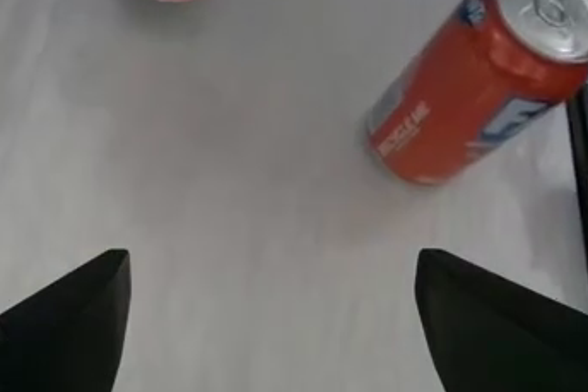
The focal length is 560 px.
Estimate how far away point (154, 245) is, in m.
0.287
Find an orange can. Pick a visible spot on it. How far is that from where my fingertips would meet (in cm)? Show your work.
Where the fingertips would meet: at (269, 272), depth ≈ 11.0 cm
Orange can: at (484, 77), depth ≈ 24.4 cm
Ahead = object depth − fingertip depth = 24.4 − 11.0 = 13.4 cm
Right of the fingertips ≈ 10.8 cm
Down from the fingertips ≈ -6.2 cm
Total distance = √(ahead² + right² + down²) = √(13.4² + 10.8² + (-6.2)²) = 18.3 cm
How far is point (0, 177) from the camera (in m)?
0.286
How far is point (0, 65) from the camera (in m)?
0.312
